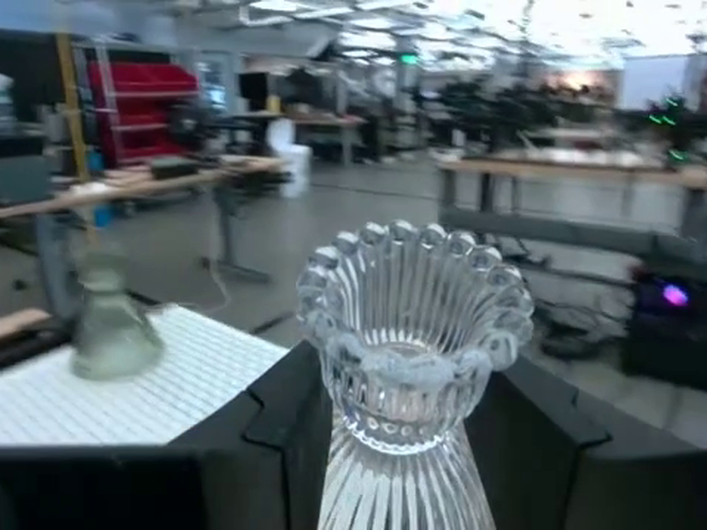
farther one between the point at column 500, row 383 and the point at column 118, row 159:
the point at column 118, row 159
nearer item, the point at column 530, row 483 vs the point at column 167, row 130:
the point at column 530, row 483
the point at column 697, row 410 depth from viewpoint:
1.85 m
